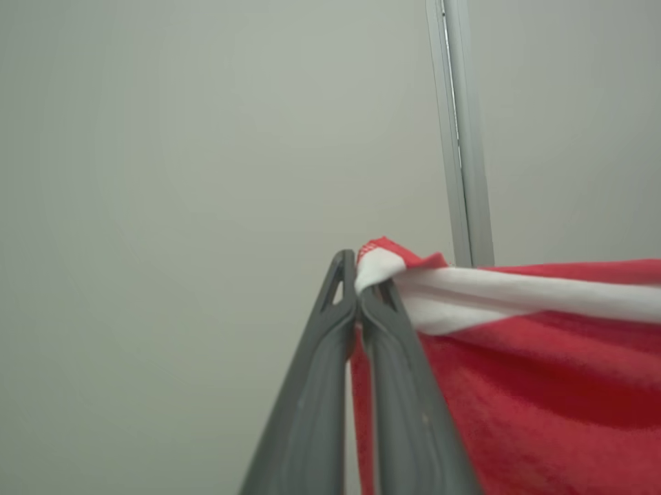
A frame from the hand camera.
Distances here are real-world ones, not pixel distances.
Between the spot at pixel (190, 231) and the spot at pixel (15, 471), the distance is 47.8 centimetres.
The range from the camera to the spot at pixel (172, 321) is 55.2 centimetres.
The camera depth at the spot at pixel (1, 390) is 55.2 centimetres.
